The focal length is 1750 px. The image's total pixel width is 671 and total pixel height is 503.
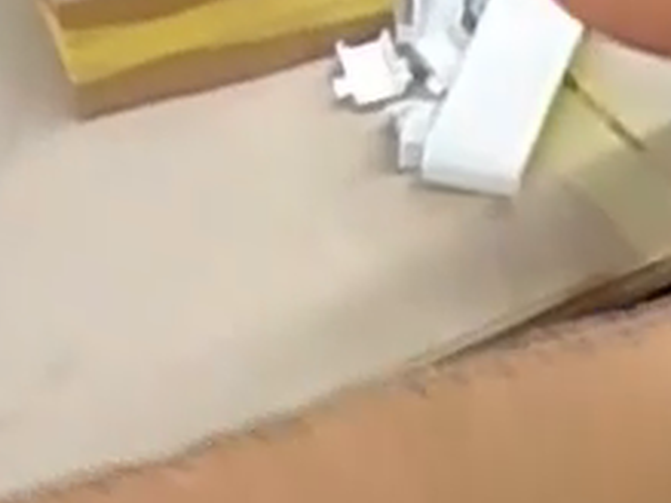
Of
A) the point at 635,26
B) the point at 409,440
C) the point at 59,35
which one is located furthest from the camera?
the point at 59,35

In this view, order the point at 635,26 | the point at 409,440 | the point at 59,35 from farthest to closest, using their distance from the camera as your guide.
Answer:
the point at 59,35
the point at 635,26
the point at 409,440

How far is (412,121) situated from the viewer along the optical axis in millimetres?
671

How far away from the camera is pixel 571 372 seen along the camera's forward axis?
0.319m

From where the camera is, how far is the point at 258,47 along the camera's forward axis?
699mm

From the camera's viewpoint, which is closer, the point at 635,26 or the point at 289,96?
the point at 635,26

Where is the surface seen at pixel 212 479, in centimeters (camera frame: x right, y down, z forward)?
(-2.3, 4.3, 33.3)

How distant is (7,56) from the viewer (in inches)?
28.86

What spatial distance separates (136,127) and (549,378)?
1.305ft

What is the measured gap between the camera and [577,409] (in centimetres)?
32.5

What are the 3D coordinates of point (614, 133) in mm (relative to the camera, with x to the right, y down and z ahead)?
(105, -44, 659)

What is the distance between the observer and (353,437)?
32.7 cm

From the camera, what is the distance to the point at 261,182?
662 mm

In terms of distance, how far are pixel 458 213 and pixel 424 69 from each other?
0.073 metres

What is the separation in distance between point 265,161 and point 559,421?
364 millimetres

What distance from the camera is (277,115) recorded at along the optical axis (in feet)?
2.288

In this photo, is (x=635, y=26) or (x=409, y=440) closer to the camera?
(x=409, y=440)

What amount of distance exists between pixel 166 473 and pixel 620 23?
0.787 ft

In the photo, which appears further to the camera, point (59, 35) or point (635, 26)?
point (59, 35)

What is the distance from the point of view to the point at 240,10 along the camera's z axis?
687 mm

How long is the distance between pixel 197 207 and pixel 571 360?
34.1 centimetres

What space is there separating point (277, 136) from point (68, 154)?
0.082 metres

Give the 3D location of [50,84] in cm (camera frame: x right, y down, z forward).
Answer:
(-11.6, -6.8, 70.7)
